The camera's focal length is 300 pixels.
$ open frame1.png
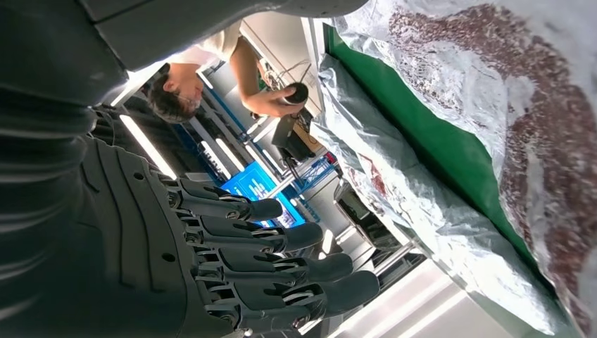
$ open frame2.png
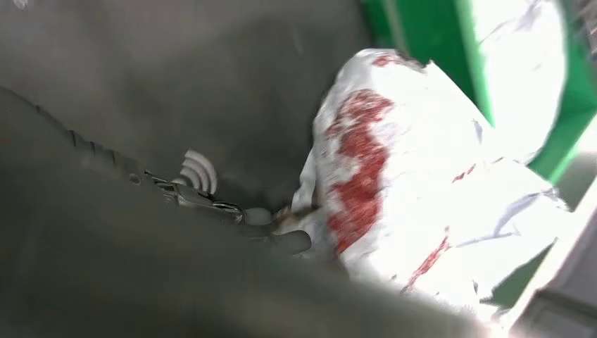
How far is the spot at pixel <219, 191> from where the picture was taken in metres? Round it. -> The distance from the camera to the spot at pixel <219, 191> is 0.2 metres.
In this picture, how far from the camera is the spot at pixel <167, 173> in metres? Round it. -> The spot at pixel <167, 173> appears at a camera distance of 0.2 metres.
